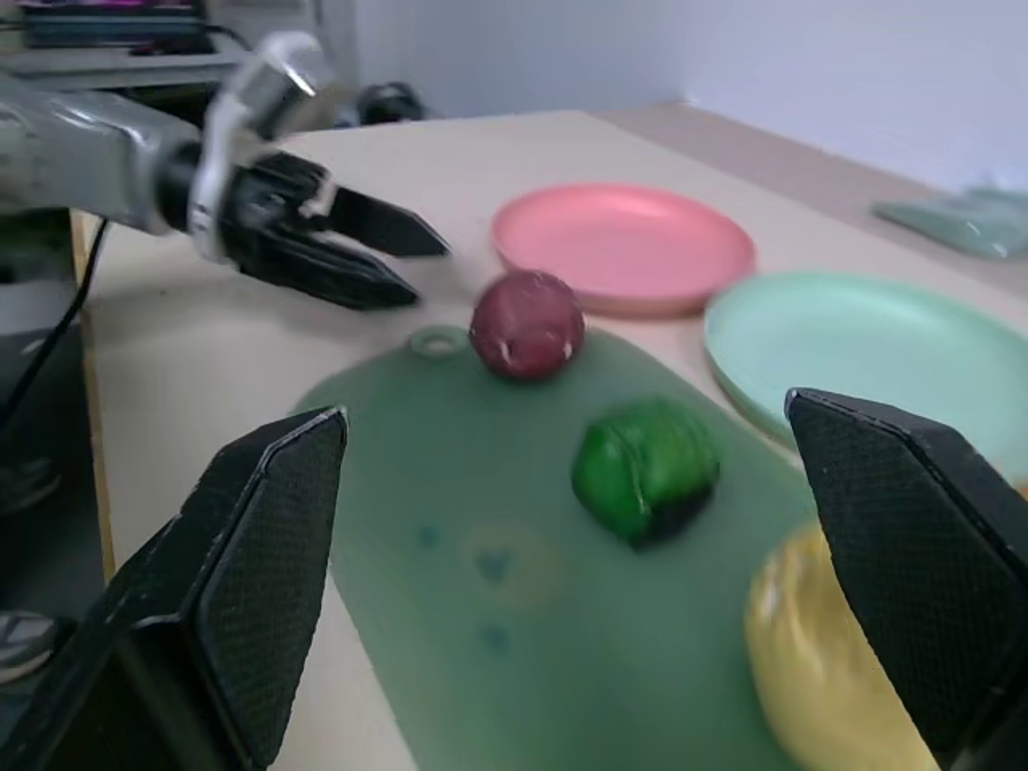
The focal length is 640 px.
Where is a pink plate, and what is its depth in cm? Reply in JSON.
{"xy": [636, 249], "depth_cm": 49.4}
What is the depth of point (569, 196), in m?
0.54
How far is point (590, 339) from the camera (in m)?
0.39
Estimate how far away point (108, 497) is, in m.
0.28
